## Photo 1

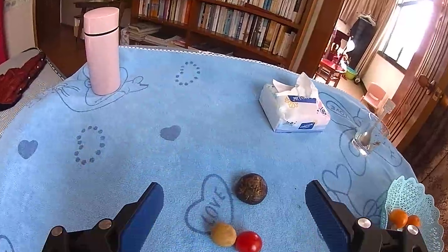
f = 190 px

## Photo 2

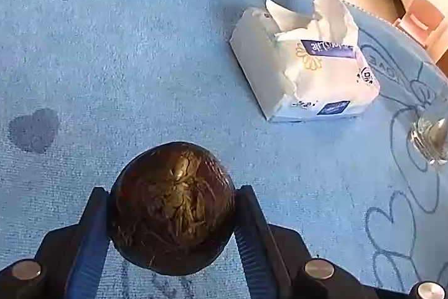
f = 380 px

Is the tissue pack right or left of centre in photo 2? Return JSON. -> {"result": "right"}
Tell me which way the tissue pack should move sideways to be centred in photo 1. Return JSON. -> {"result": "left"}
